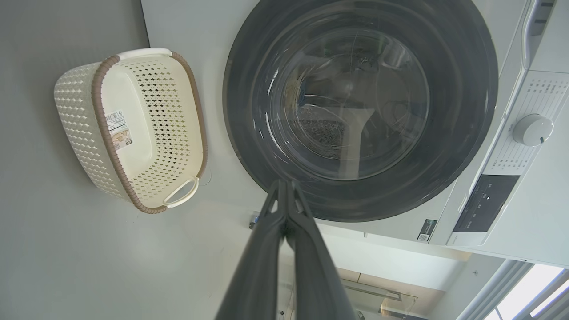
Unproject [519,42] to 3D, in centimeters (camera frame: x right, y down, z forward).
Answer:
(35.1, -16.7, 29.9)

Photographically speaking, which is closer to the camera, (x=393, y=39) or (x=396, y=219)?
(x=393, y=39)

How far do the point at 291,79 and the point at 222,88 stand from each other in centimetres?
13.9

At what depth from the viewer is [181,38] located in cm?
43.4

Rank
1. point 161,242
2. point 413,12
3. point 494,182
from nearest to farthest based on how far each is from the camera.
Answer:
point 413,12 → point 494,182 → point 161,242

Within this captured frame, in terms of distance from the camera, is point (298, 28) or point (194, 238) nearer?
point (298, 28)

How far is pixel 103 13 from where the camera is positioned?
1.366 ft

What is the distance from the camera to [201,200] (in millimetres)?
603

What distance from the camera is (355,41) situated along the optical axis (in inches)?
14.81

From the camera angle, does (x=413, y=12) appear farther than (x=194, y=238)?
No

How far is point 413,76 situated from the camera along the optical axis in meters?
0.375

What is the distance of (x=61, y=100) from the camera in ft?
0.993

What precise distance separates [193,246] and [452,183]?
82.3 cm

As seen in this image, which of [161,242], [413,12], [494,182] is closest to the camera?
[413,12]

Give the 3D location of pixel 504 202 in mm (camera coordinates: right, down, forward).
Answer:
(445, 98, 416)

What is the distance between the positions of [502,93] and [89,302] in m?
0.872

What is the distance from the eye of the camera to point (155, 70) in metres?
0.431

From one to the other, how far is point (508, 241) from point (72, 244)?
93.0 centimetres

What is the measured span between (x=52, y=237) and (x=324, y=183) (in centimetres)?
52.8

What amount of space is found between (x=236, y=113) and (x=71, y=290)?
0.473 metres

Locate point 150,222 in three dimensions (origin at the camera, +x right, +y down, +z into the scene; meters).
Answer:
(-0.366, 0.187, 0.584)

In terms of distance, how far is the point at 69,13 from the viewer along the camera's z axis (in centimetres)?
35.8

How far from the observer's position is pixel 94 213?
0.434 m
